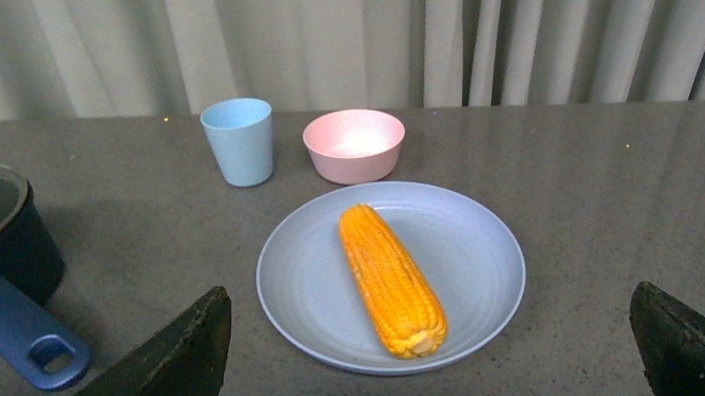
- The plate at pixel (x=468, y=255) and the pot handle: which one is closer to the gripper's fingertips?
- The pot handle
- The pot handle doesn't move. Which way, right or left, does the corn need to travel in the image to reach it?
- Left
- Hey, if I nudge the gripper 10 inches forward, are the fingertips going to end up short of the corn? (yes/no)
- No
